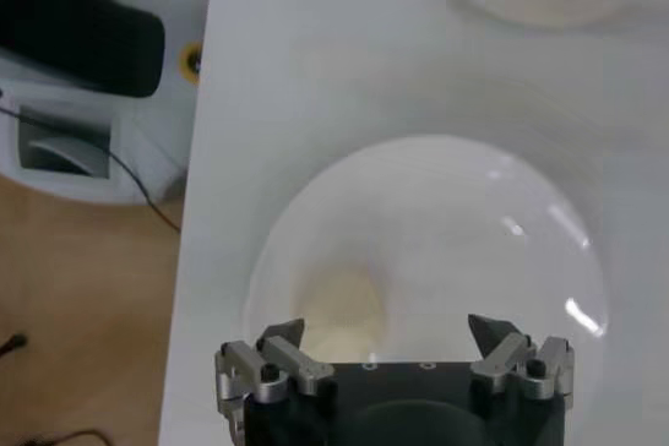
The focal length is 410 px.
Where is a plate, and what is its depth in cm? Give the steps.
Position in the image: (466, 207)
Opposite edges: (272, 229), (603, 286)
Size in pixels = √((603 − 272)² + (286 − 229)²) = 336 px
Real size ≈ 29.0 cm
Distance = focal length × real size / size in pixels = 410 × 29.0 / 336 = 35.4 cm
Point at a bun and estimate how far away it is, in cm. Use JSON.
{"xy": [341, 304], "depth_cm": 34.6}
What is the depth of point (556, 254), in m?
0.359
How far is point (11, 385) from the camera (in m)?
1.019
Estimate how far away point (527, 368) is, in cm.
15.9
